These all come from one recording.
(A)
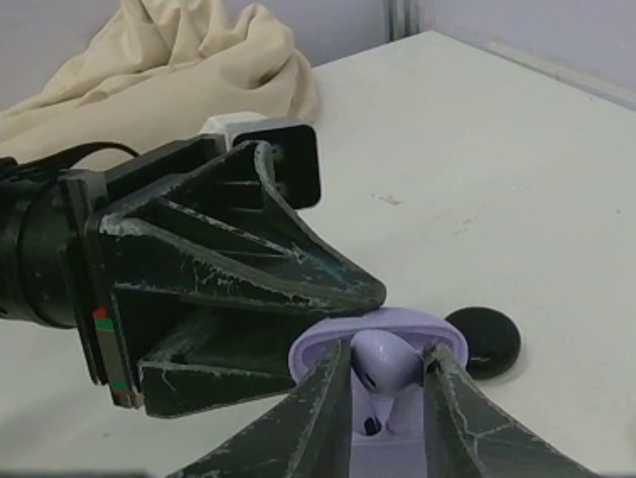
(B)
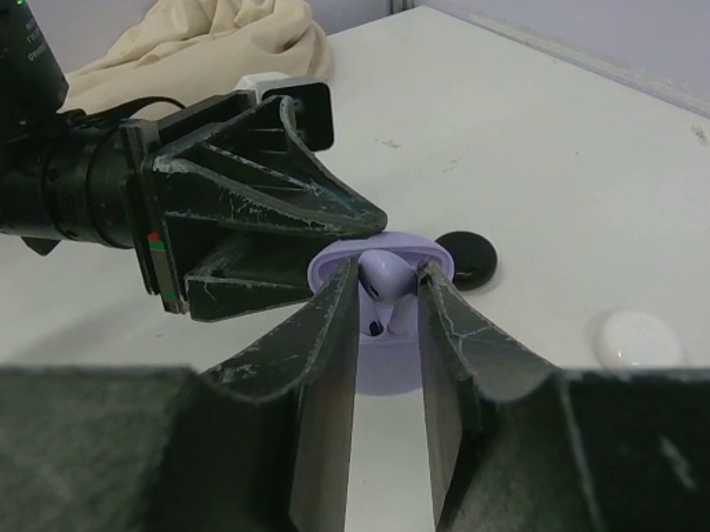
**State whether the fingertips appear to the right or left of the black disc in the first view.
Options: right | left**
left

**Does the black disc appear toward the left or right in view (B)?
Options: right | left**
right

